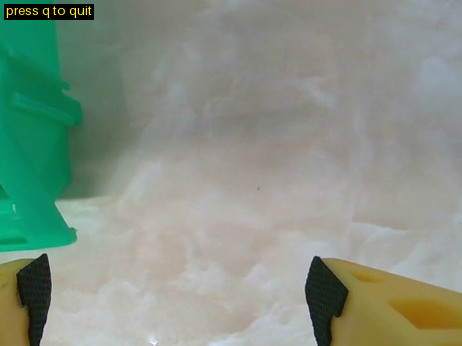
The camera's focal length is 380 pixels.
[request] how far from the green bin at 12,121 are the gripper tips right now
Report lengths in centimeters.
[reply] 6.6 centimeters.
